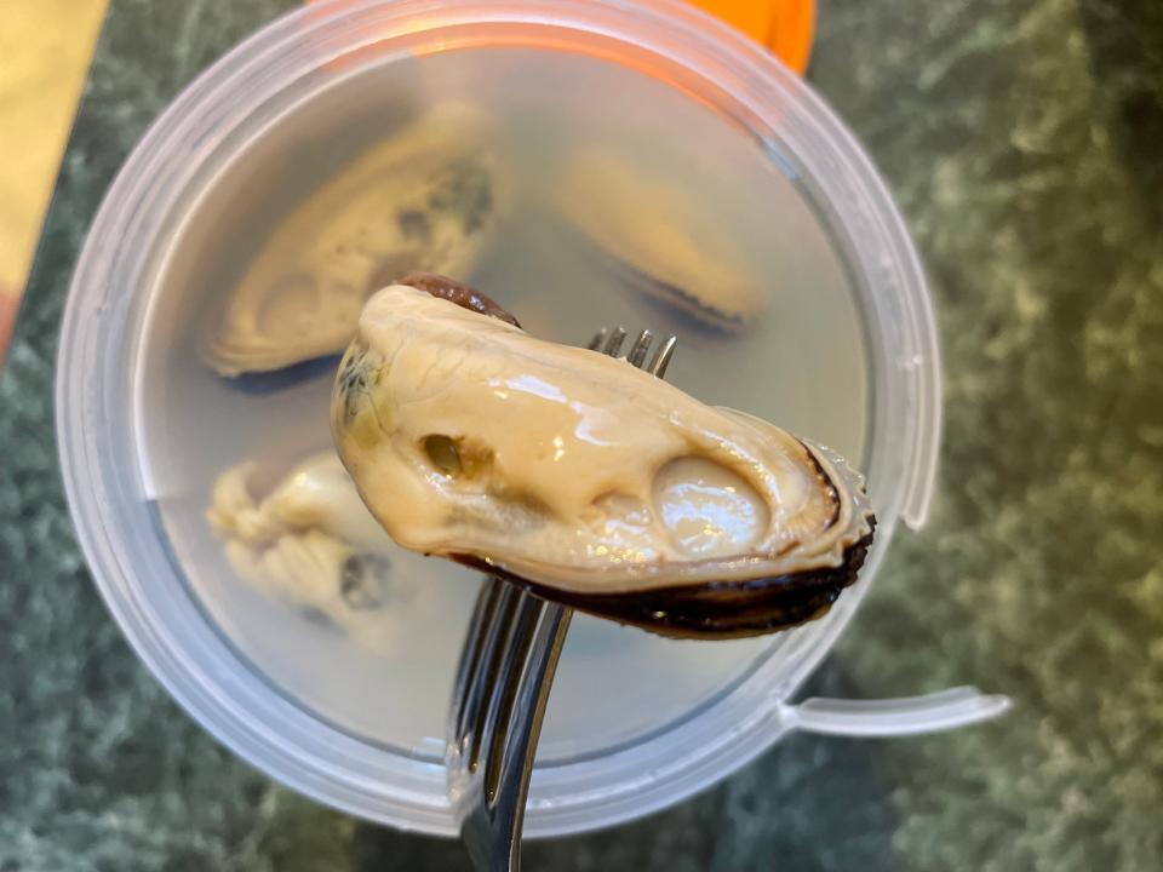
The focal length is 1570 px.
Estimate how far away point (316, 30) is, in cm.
18.8
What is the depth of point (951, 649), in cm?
20.6
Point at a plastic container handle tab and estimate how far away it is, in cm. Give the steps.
Location: (897, 713)
Edge pixels: (785, 721), (1010, 706)
Size in pixels = √((1010 − 785)² + (721 − 706)²) = 225 px
True size ≈ 2.9 cm
Depth = focal length × true size / size in pixels = 1570 × 2.9 / 225 = 20.2 cm
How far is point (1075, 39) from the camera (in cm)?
21.2
